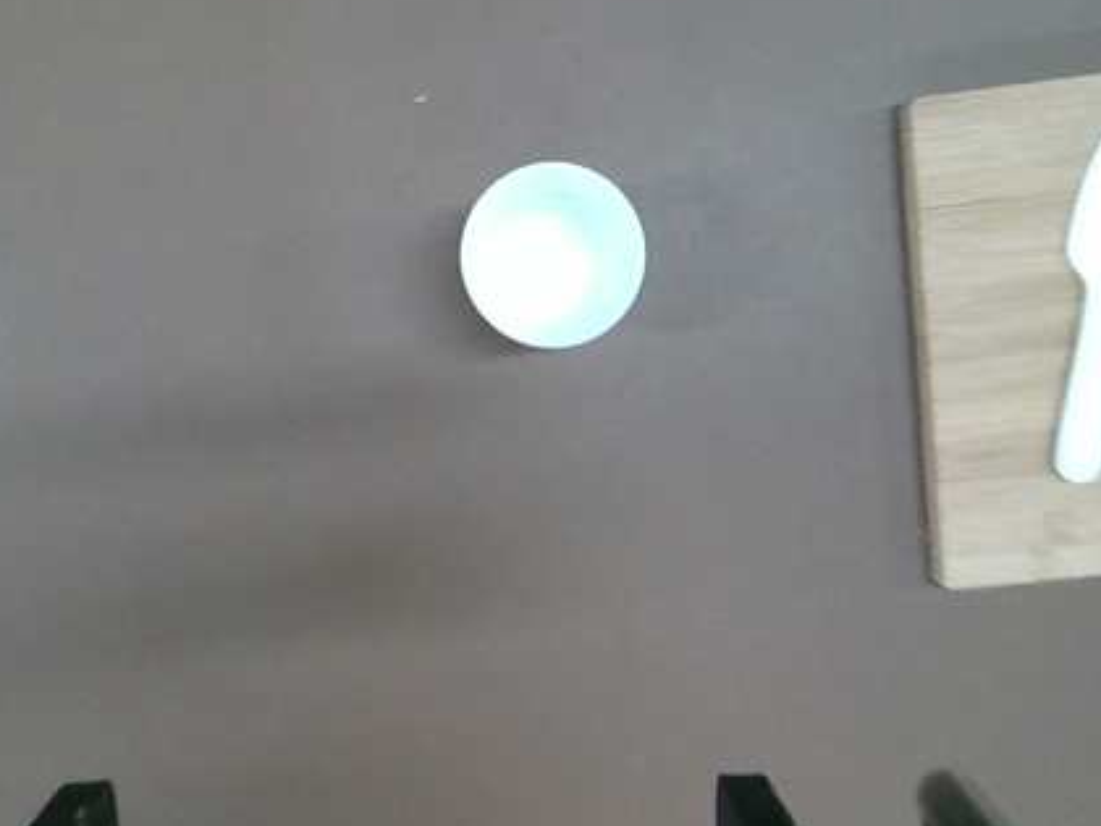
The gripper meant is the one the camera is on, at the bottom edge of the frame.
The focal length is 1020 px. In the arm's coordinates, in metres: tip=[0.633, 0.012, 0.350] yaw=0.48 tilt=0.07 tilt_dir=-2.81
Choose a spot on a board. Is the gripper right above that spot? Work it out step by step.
Board: at (1000, 342)
Going straight down, the gripper lands at: (502, 467)
Gap right in the picture ≈ 0.240 m
Gap up in the picture ≈ 0.063 m
Picture right, in the arm's axes = (cos(yaw), sin(yaw)) = (cos(0.48), sin(0.48)) = (0.887, 0.462)
Picture up, in the arm's axes = (-sin(yaw), cos(yaw)) = (-0.462, 0.887)
Move = gap right · picture right + gap up · picture up = 0.240 · (0.887, 0.462) + 0.063 · (-0.462, 0.887) = (0.184, 0.167) m
Goal = tip + move = (0.633, 0.012) + (0.184, 0.167) = (0.817, 0.179) m
Length of the move = √(0.184² + 0.167²) = 0.248 m
Lined up (within 0.02 m)? 0.248 ≥ 0.02, so no
